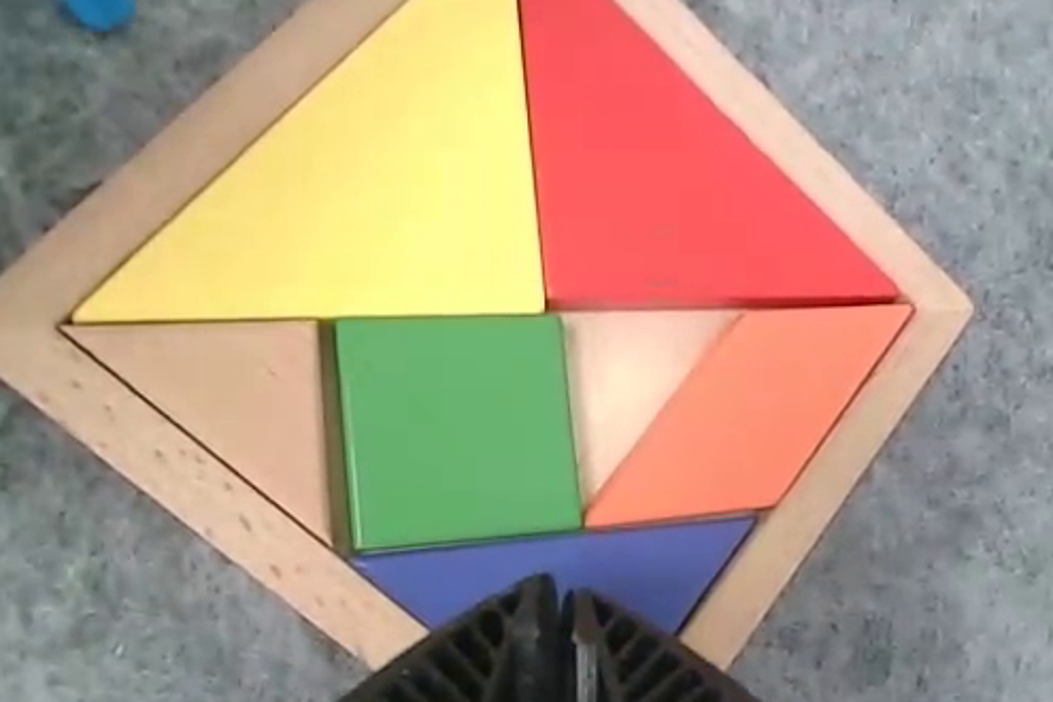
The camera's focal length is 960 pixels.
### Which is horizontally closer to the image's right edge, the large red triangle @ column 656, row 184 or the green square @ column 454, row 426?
The large red triangle

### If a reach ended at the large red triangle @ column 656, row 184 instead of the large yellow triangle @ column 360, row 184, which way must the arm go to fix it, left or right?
Left

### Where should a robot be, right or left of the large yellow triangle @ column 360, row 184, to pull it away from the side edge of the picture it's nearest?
Right

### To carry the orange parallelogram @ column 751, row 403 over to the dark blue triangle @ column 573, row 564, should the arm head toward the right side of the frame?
No

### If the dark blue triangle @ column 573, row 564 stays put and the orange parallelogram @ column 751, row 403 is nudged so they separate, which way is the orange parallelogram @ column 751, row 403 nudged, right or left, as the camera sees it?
Right

